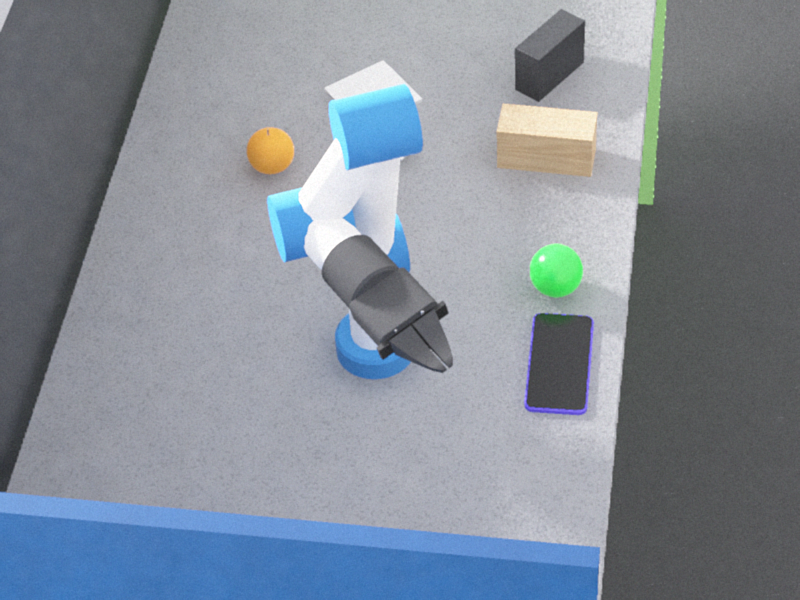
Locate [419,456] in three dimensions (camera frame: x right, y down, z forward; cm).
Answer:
(2.3, 18.5, 244.3)

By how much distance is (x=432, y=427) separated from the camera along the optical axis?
2.47m

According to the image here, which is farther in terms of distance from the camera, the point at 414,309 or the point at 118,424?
the point at 118,424

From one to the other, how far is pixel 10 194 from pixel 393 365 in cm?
50.1

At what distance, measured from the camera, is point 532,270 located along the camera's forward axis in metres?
2.58

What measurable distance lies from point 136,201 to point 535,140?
53.6cm

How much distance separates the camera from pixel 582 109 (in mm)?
2835

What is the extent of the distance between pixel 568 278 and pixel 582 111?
0.28 m

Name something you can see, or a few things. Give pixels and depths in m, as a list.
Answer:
- phone (559,364): 2.518 m
- box (549,55): 2.807 m

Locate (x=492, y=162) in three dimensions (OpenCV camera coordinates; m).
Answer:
(0.124, -0.185, 2.772)

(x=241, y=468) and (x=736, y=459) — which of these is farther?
(x=736, y=459)

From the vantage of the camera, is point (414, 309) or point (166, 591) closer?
point (166, 591)

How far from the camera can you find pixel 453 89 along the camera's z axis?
9.427 ft

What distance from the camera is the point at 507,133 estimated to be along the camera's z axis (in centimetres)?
271.5

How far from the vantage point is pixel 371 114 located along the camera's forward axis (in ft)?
7.01

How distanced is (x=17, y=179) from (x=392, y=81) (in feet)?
2.09

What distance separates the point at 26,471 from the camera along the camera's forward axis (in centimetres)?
245.3

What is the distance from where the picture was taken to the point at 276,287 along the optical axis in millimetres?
2636
